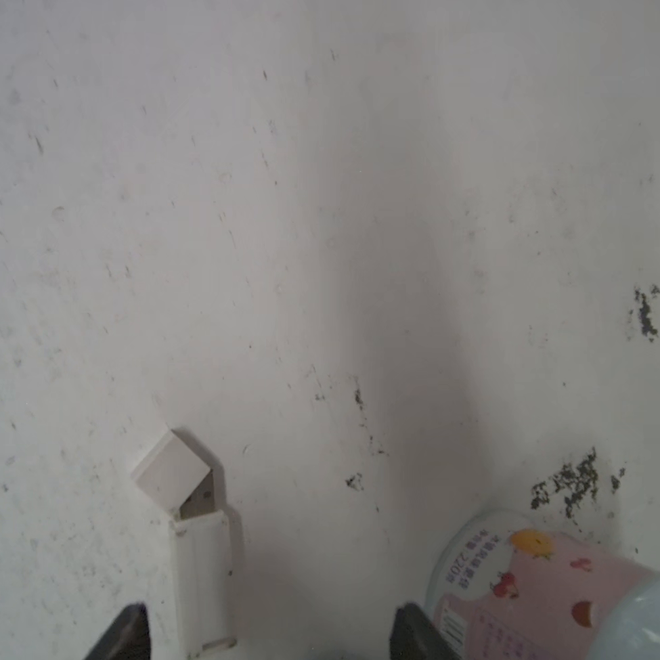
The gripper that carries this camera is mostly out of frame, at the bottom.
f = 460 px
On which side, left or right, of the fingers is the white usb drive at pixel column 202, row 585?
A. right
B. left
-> B. left
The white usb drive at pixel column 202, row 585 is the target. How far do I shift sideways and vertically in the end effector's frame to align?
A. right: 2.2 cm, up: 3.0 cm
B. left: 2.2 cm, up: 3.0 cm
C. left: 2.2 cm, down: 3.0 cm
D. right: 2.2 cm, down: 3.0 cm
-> C. left: 2.2 cm, down: 3.0 cm
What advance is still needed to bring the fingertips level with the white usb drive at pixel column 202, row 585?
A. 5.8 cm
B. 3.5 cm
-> B. 3.5 cm
